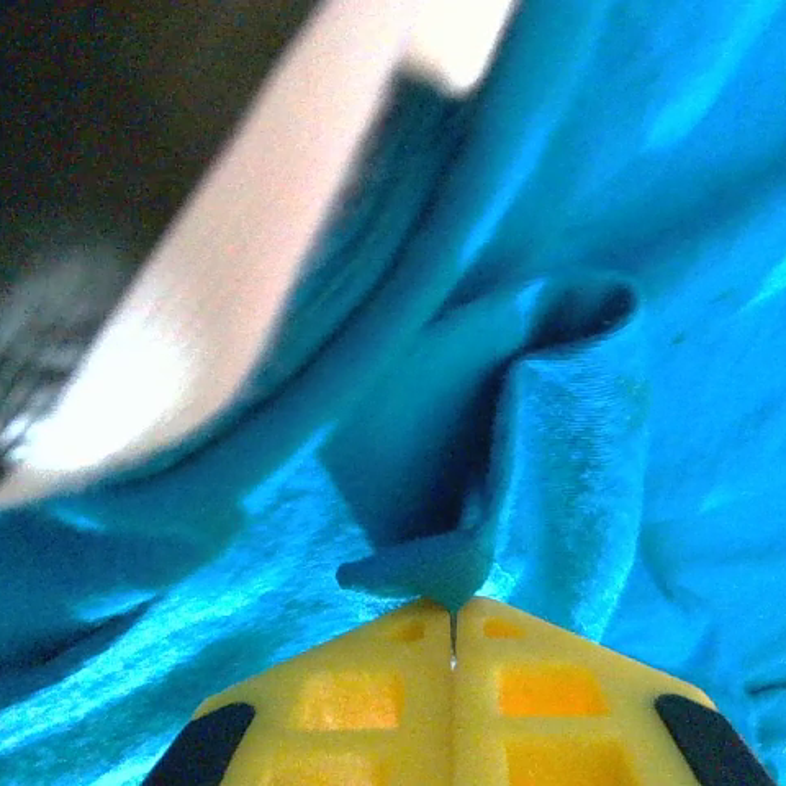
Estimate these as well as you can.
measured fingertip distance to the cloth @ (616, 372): 64 mm
